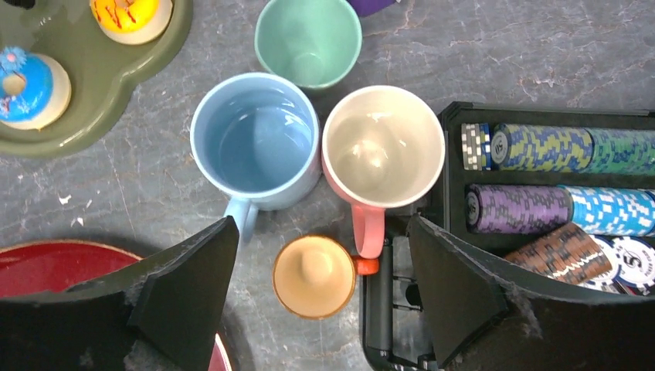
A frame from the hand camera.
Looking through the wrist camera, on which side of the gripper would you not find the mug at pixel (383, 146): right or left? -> left
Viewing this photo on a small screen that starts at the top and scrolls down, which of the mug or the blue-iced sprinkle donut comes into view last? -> the mug
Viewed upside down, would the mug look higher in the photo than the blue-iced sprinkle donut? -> yes
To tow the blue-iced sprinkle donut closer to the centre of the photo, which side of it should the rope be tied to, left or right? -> right
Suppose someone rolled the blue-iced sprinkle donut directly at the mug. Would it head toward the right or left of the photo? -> right
